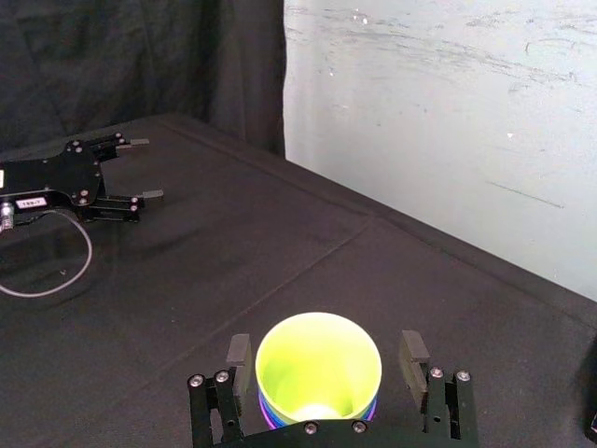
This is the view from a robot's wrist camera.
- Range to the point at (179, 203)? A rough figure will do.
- It's roughly 0.51 m from the lens.
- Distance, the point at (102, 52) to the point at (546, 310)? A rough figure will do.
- Approximately 0.80 m.
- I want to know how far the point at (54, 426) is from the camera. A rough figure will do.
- Approximately 0.26 m.
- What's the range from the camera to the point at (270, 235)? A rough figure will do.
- I'd estimate 0.45 m.
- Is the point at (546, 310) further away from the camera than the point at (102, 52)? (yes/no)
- no
